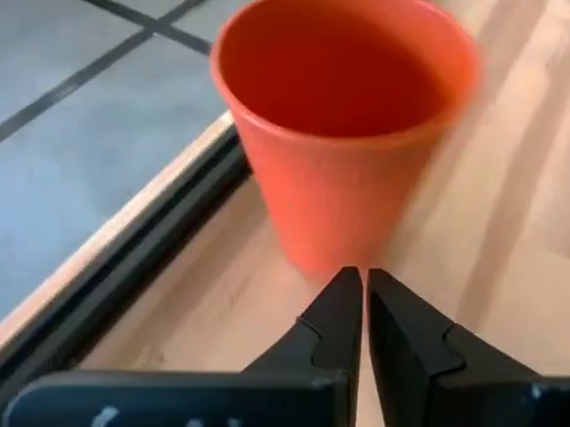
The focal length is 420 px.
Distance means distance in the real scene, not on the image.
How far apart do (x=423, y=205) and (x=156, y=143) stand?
1.417 metres

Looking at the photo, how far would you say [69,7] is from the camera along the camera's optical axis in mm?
2053

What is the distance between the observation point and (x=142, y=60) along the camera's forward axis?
179.8 centimetres

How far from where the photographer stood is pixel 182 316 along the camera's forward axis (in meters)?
0.195

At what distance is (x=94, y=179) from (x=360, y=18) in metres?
1.448

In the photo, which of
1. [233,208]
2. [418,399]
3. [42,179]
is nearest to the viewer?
[418,399]

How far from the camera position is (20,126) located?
160.2cm

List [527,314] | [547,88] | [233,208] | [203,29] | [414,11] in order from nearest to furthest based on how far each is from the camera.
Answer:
[414,11] → [527,314] → [233,208] → [547,88] → [203,29]

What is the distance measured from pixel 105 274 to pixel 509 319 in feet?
0.601

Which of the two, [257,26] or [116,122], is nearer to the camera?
[257,26]

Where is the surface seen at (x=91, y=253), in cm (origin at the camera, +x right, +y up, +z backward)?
(-8.6, -1.8, -20.0)

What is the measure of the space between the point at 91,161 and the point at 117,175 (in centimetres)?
12.0

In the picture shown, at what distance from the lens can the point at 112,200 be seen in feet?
4.542

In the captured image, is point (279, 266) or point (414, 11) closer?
point (414, 11)

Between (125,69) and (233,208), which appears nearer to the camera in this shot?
(233,208)

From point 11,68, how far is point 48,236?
0.897 metres

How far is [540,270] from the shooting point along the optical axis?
0.636 feet

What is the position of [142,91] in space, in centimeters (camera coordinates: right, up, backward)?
(-54.0, 46.8, -168.4)

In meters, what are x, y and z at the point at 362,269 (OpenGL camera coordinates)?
(0.037, -0.026, -0.195)

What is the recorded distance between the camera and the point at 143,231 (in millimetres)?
206

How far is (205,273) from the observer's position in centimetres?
20.7

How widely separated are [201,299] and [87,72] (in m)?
1.833

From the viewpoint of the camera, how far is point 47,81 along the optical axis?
1743 millimetres
